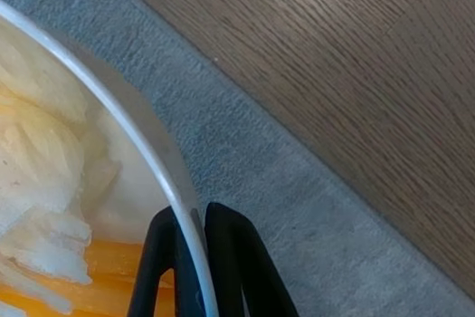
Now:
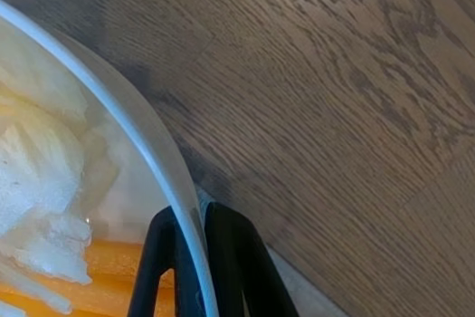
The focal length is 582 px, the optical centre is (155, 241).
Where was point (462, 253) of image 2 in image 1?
[458, 88]
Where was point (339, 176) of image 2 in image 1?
out of view
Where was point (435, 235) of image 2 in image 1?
[425, 67]
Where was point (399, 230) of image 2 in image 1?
[385, 63]
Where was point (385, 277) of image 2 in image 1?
[374, 123]
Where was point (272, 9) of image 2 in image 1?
out of view
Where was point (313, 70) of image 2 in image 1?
out of view
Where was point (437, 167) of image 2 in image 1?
out of view
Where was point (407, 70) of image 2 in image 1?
out of view
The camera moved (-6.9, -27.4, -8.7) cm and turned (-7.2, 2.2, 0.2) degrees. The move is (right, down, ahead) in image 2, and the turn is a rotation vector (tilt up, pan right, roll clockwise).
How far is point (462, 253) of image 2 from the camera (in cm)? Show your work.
In image 1: (458, 88)
Lens distortion: small
Corrected for the turn = (458, 88) rotated by (7.2, -2.2, -0.2) degrees = (441, 9)
Disparity in y = 9 - 253 = -244 px
Pixels from centre = 9 - 241 = -232 px
Depth = (focal length × move down - pixels from centre × move ahead) / disparity = (582 × (-27.4) - (-232) × (-8.7)) / (-244) = (-15946.8 - 2018.4) / (-244) = -17965.2 / (-244) = 73.6 cm
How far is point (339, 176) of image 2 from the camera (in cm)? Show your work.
In image 1: out of view, so can't triangulate
Depth by eye ≈ 70.8 cm
